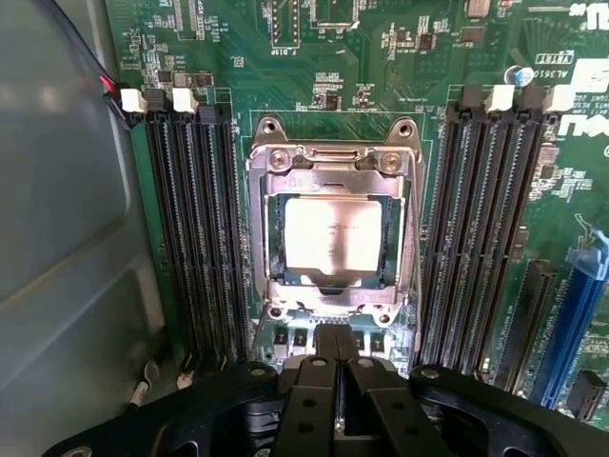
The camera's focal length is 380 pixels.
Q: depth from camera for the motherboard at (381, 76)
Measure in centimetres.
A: 14.7 cm.
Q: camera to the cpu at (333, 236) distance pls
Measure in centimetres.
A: 17.0 cm.
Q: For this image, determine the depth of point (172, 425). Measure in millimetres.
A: 80 mm.
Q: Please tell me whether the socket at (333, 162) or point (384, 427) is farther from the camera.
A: The socket at (333, 162).
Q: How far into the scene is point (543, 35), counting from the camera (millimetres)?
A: 136 mm.
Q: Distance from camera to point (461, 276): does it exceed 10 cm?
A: Yes.
